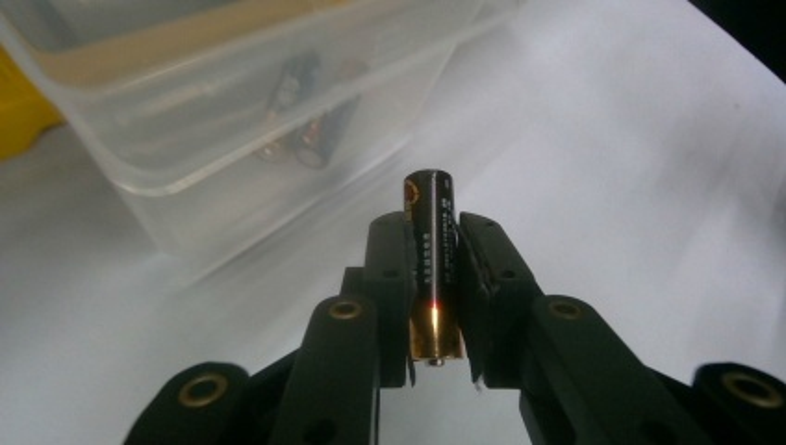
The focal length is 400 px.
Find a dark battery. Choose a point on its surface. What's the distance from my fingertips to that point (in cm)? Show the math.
Where the fingertips would meet: pixel (427, 249), depth ≈ 11.4 cm
Dark battery: pixel (434, 336), depth ≈ 8.4 cm
Ahead = object depth − fingertip depth = 8.4 − 11.4 = -3.0 cm
Right of the fingertips ≈ -0.1 cm
Down from the fingertips ≈ 1.6 cm
Total distance = √(ahead² + right² + down²) = √((-3.0)² + (-0.1)² + 1.6²) = 3.4 cm
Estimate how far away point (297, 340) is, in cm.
14.9
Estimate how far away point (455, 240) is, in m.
0.091
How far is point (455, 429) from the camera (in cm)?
15.2
